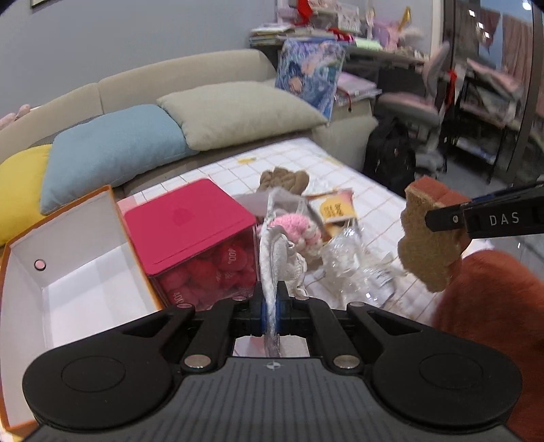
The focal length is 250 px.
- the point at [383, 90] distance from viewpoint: 1800mm
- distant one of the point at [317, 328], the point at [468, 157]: The point at [468, 157]
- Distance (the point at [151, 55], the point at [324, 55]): 939mm
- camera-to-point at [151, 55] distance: 1011mm
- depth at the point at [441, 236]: 185mm
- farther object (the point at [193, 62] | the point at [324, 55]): The point at [193, 62]
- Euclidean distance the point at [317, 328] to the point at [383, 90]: 2311mm
